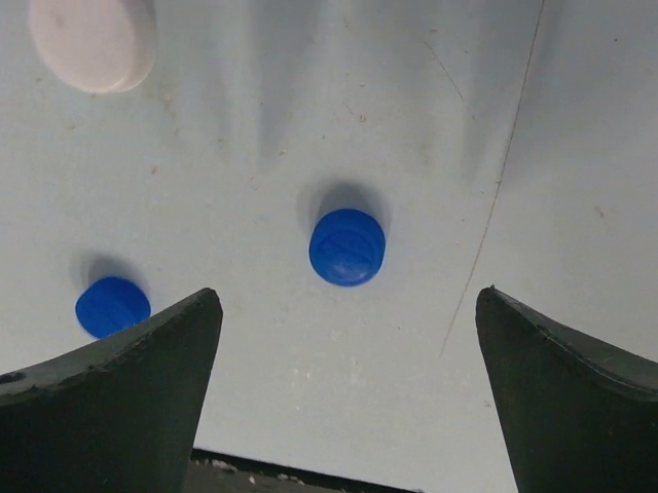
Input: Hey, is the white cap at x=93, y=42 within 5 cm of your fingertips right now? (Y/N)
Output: N
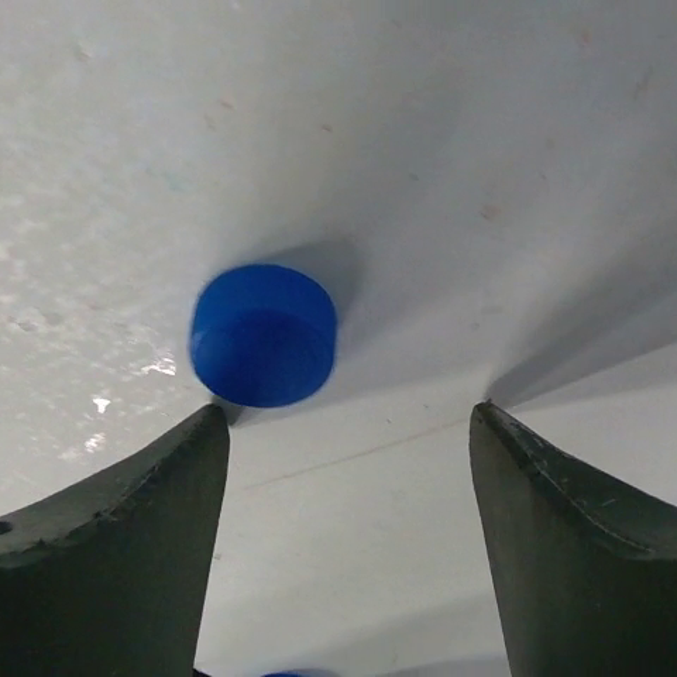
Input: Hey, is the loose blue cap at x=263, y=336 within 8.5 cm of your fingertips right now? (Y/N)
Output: Y
